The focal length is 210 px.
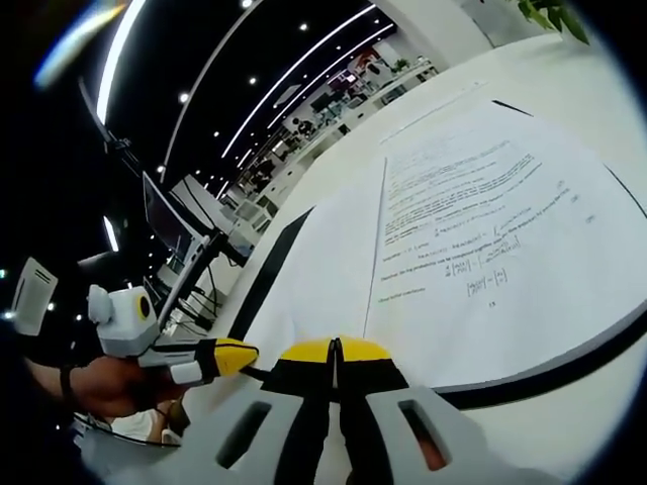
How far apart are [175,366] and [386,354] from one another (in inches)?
7.34

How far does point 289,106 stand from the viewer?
5051 millimetres

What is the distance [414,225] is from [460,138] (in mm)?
129

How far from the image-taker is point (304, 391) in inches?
2.40

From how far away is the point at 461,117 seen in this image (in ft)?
0.68

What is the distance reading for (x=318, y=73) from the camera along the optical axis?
463.6 cm

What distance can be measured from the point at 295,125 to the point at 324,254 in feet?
20.21

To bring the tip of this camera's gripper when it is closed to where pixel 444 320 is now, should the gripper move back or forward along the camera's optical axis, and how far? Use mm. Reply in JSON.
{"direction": "back", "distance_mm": 38}

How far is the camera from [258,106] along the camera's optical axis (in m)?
4.29

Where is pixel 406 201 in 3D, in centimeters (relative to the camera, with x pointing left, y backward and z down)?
(-6.7, -18.0, -4.1)

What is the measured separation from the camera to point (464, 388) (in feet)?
0.20

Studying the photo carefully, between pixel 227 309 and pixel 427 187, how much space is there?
1.426 feet

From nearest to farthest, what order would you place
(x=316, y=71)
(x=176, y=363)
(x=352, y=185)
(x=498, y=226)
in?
(x=498, y=226) → (x=176, y=363) → (x=352, y=185) → (x=316, y=71)

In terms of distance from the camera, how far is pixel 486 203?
10.8cm

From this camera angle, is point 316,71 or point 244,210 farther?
point 316,71

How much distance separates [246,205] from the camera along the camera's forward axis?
3111mm

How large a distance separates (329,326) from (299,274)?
0.11m

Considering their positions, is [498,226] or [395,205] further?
[395,205]

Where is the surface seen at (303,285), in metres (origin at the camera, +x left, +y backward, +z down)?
(0.029, -0.222, 0.040)

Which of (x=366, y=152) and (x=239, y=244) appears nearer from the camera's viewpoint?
(x=366, y=152)

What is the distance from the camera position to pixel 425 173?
0.19m

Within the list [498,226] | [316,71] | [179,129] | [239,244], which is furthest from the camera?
[316,71]

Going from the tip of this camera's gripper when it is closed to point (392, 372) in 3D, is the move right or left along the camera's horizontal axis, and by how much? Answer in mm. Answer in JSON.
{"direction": "right", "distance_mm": 21}

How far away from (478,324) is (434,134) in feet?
0.82

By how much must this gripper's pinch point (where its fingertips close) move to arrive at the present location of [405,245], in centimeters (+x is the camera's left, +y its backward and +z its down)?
(-4.8, -1.9, -6.4)

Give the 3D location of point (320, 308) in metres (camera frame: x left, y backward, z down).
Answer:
(0.009, -0.170, 0.050)

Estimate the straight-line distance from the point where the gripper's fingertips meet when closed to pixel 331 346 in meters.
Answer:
0.03
